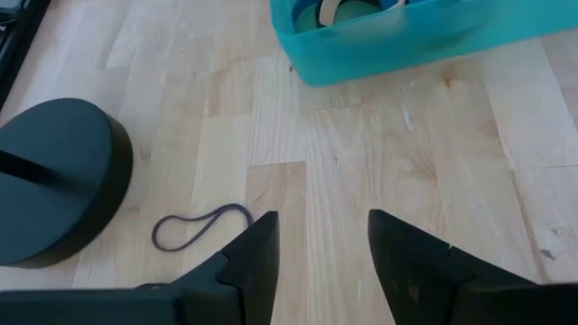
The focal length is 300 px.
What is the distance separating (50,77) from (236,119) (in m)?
0.247

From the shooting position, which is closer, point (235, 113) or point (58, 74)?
point (235, 113)

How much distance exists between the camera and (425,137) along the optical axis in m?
0.221

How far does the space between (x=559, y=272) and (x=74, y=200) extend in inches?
13.15

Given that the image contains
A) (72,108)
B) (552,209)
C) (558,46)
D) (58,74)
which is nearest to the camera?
(552,209)

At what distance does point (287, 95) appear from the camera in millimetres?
264

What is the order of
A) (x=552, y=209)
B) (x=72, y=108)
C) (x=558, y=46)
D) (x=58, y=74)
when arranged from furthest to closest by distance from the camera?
1. (x=58, y=74)
2. (x=72, y=108)
3. (x=558, y=46)
4. (x=552, y=209)

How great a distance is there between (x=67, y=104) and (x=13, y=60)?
15.7 cm

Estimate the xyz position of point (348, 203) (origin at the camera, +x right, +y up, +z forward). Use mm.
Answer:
(43, -29, 215)

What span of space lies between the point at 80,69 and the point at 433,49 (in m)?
0.364

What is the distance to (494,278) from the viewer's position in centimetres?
5.8

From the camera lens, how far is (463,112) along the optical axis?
0.729ft

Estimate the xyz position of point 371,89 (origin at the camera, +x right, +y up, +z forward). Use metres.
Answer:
(0.068, 0.060, 0.247)

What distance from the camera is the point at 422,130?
0.224 meters

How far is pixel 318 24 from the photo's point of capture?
0.909 feet

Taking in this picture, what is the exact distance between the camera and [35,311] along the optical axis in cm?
3.5

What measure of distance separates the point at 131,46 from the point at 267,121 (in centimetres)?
20.0

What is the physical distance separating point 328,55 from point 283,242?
141 mm

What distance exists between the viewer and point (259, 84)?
276mm

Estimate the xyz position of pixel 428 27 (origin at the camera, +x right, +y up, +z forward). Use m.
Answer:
(0.099, 0.096, 0.213)

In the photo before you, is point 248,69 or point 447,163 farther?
point 248,69

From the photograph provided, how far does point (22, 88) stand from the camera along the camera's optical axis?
35.0cm
